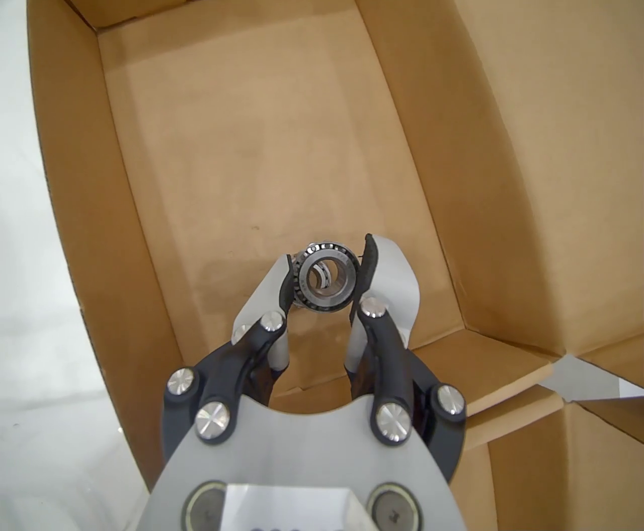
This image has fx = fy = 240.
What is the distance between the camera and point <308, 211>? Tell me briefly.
The depth of point <308, 211> is 6.6 inches.

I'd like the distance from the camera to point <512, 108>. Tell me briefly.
Along the camera's viewing axis, point <512, 108> is 4.3 inches out.

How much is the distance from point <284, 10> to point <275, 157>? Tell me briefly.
Point <284, 10> and point <275, 157> are 4.6 inches apart.

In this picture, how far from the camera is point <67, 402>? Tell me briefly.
In this image, the depth of point <67, 402> is roughly 6.1 inches.

